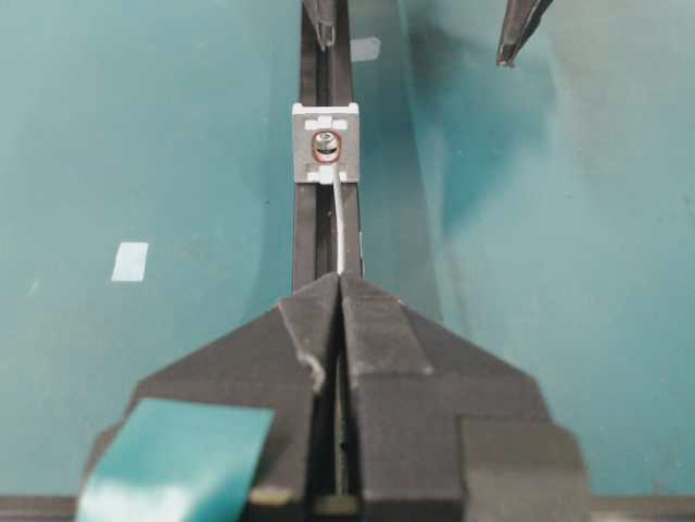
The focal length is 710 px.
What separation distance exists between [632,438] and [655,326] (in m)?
0.044

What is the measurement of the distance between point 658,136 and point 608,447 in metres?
0.150

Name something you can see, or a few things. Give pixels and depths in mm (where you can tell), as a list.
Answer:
- thin pale wire (339,223)
- fitting (324,145): 208 mm

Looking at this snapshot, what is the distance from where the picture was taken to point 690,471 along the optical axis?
0.654 ft

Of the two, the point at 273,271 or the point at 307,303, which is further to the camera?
the point at 273,271

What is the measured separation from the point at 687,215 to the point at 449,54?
131 millimetres

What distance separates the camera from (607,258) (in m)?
0.250

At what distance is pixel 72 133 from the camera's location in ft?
0.951

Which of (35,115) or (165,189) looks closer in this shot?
(165,189)

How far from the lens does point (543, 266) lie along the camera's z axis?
248mm

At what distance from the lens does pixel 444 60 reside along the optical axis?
1.072ft

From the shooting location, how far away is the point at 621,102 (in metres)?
0.308

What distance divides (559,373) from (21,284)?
0.591 ft

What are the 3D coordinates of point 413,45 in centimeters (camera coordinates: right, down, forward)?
(3.3, -10.7, 33.4)

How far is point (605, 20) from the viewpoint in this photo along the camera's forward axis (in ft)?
1.151

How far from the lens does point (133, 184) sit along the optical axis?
0.271 m

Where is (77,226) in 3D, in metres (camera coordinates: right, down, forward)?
(-0.097, -0.016, 0.257)

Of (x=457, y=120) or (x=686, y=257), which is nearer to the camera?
(x=686, y=257)
